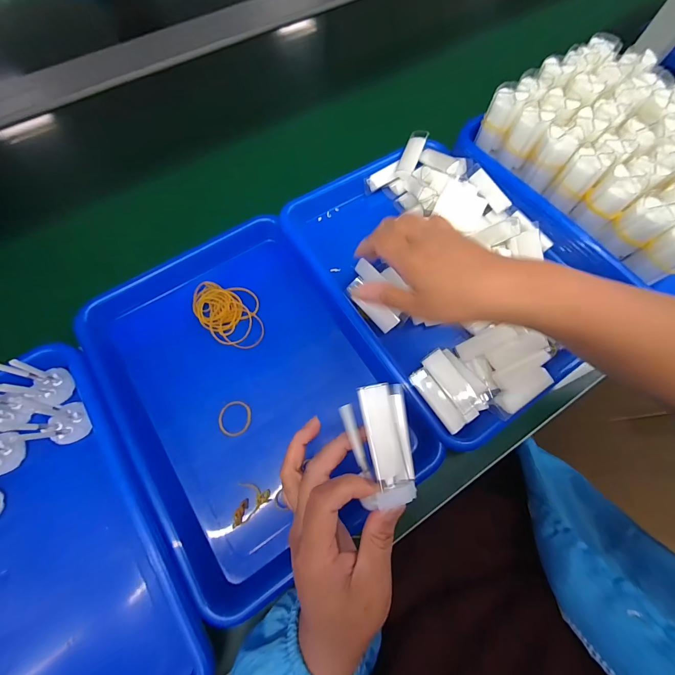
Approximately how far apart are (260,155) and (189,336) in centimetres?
137.8

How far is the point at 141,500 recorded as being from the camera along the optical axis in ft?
0.877

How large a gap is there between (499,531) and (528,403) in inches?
4.66

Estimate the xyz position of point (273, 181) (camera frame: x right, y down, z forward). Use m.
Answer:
(-0.306, -0.743, 1.527)

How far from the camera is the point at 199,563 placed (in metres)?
0.270

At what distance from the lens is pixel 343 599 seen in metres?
0.183

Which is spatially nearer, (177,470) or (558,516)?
(558,516)

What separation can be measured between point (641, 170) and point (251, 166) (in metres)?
1.423

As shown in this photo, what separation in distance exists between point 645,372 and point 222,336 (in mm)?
362

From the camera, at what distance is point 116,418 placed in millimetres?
295

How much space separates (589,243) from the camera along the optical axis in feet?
1.110

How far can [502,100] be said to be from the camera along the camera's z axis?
34.1 cm

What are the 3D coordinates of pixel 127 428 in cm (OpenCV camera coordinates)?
(-19.3, 8.4, 29.4)

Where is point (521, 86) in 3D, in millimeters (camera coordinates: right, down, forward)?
(200, -273, 349)

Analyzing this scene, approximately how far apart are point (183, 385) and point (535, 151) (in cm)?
45.5

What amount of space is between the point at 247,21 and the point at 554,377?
1896 millimetres

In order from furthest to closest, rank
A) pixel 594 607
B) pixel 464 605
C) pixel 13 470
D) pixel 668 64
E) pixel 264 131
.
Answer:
1. pixel 264 131
2. pixel 668 64
3. pixel 13 470
4. pixel 464 605
5. pixel 594 607

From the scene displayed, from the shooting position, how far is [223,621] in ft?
0.813

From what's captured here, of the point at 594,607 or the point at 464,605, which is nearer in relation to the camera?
the point at 594,607

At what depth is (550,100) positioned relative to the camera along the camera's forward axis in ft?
1.112

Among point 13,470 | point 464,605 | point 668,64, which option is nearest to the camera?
point 464,605

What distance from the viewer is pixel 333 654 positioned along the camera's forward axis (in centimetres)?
18.9

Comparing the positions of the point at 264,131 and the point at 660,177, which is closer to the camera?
the point at 660,177
